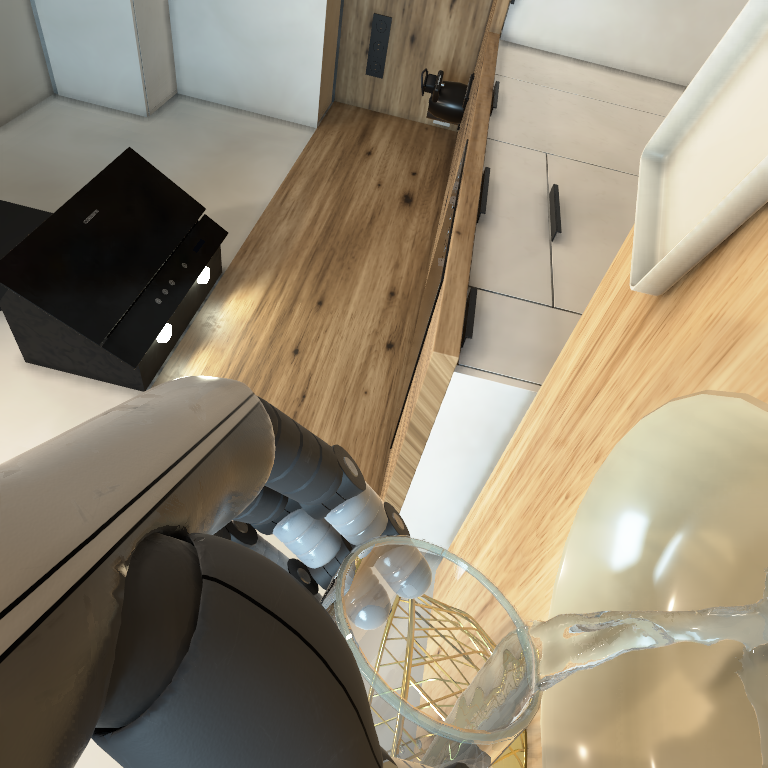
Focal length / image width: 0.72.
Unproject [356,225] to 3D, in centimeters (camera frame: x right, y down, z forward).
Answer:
(-10.2, -58.8, 206.9)

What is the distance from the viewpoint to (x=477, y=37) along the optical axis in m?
2.454

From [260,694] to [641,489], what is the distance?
226 mm

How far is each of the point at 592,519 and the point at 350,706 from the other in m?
0.209

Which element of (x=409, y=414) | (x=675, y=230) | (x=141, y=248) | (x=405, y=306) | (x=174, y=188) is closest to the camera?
(x=675, y=230)

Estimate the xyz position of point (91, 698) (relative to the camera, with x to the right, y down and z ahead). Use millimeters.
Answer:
(-41, 45, 79)

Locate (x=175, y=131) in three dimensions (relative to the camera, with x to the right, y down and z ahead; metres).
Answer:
(-0.870, -1.053, 2.327)

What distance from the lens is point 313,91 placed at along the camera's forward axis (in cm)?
243.5

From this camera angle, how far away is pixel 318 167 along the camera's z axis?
230.3 cm

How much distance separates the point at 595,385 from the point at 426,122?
2565 mm

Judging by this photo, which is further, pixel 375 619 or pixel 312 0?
pixel 312 0

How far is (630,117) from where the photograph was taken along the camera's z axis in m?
1.677

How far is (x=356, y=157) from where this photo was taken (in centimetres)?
241.4

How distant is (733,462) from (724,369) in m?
0.128

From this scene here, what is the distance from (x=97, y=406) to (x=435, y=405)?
0.923 metres

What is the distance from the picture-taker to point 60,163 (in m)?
2.036

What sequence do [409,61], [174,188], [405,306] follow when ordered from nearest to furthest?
[174,188] < [405,306] < [409,61]

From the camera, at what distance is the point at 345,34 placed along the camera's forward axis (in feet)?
8.328

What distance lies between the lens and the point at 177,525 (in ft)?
0.353

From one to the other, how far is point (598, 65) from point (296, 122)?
129.5 cm

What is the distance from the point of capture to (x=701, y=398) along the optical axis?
0.203 meters

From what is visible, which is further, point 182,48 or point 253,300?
point 182,48
